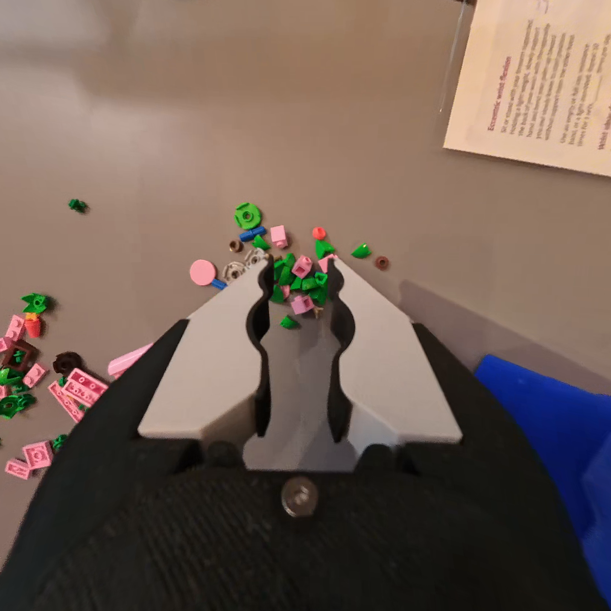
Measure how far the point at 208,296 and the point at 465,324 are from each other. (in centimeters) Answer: Approx. 15.9 cm.
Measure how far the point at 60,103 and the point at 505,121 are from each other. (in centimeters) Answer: Approx. 26.4 cm.
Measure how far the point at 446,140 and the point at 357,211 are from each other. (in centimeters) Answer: Approx. 6.2 cm.
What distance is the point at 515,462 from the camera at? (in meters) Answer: Approx. 0.061 m.
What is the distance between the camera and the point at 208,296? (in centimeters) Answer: Approx. 19.0 cm.
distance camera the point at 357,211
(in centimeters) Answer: Approx. 17.8 cm.
